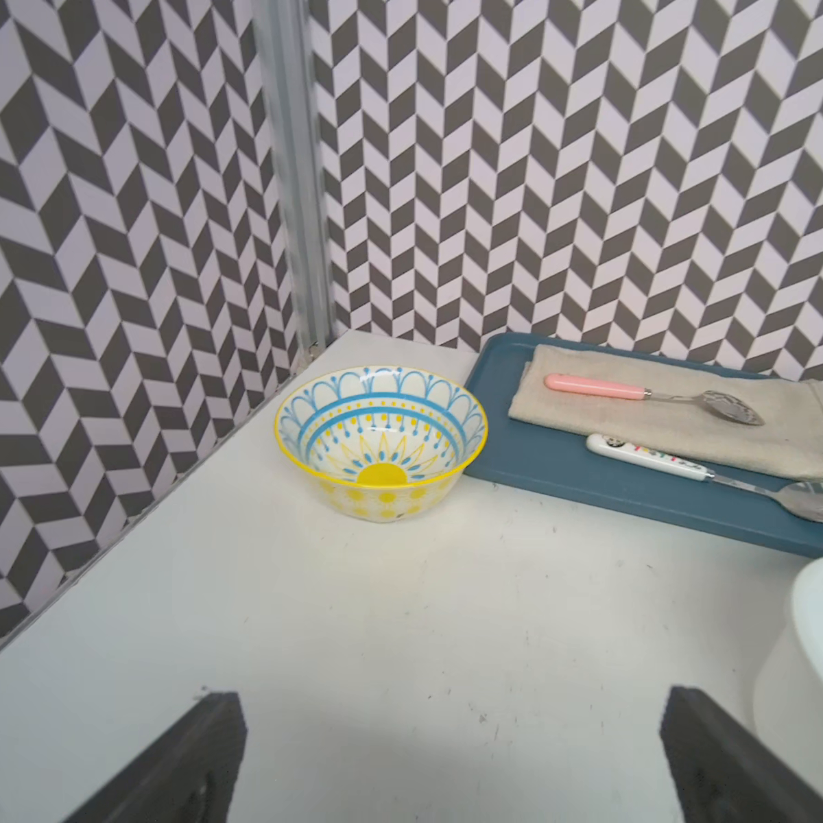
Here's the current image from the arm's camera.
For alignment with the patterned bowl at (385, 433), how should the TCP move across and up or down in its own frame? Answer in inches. The in-plane displacement from the gripper axis to the patterned bowl at (385, 433) amounts to 1.0 in left and 2.7 in down.
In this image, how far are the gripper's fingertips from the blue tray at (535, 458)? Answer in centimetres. Straight-line range from the fingertips to the blue tray at (535, 458): 26.5 cm.
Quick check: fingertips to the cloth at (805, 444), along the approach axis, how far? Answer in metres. The fingertips would draw level with the cloth at (805, 444) after a forward move of 0.241 m.
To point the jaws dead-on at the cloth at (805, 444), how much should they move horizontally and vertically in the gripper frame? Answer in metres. The sideways and vertical offset from the gripper's axis to the cloth at (805, 444) is 0.288 m right and 0.072 m down.
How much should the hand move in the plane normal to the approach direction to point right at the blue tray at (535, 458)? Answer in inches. To center the blue tray at (535, 458) on the tool axis, the gripper moves 3.4 in right and 3.2 in down.
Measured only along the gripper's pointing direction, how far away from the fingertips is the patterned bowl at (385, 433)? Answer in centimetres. Ignoring sideways offset, the patterned bowl at (385, 433) is ahead of the fingertips along the tool axis by 24.8 cm.
